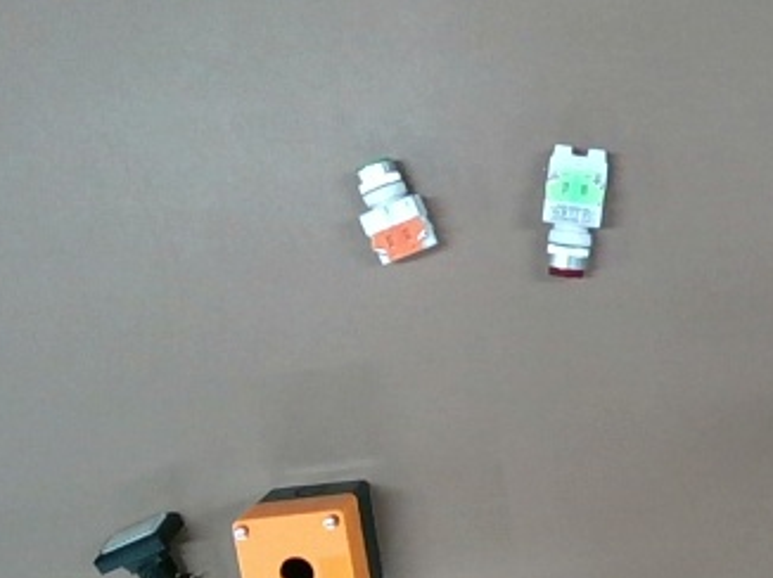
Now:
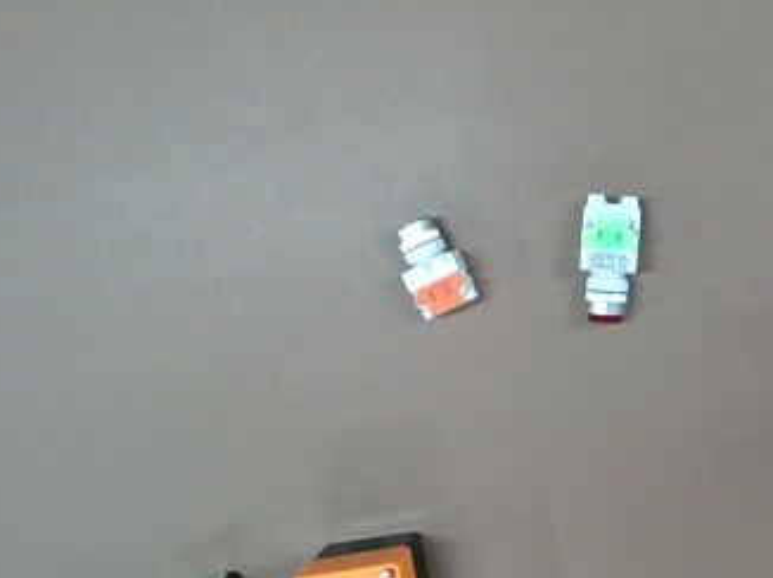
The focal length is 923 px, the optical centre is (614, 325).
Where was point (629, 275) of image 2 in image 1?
[592, 230]
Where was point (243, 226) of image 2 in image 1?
[197, 158]
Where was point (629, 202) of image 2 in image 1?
[596, 155]
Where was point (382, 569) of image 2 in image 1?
[327, 515]
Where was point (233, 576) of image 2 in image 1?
[173, 517]
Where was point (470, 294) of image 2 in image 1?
[429, 241]
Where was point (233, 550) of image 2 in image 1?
[174, 490]
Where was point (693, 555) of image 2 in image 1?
[643, 516]
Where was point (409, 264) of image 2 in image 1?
[367, 206]
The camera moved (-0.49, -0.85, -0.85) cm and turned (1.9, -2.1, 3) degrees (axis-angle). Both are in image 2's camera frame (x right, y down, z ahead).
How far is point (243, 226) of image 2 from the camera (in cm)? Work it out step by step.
Same point in image 1: (197, 158)
Lens distortion: small
Without the rotation = (197, 158) rotated by (-1.9, 2.1, -3) degrees = (232, 212)
Disparity in y = 212 - 226 = -14 px
Pixels from centre = 212 - 325 = -113 px
Depth = (focal length × move down - pixels from centre × move ahead) / disparity = (923 × (-0.85) - (-113) × (-0.85)) / (-14) = (-784.55 - 96.05) / (-14) = -880.6 / (-14) = 62.9 cm
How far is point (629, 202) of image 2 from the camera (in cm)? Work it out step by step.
Same point in image 1: (596, 155)
Lens distortion: small
Without the rotation = (596, 155) rotated by (-1.9, 2.1, -3) degrees = (622, 187)
Disparity in y = 187 - 202 = -15 px
Pixels from centre = 187 - 325 = -138 px
Depth = (focal length × move down - pixels from centre × move ahead) / disparity = (923 × (-0.85) - (-138) × (-0.85)) / (-15) = (-784.55 - 117.3) / (-15) = -901.85 / (-15) = 60.1 cm
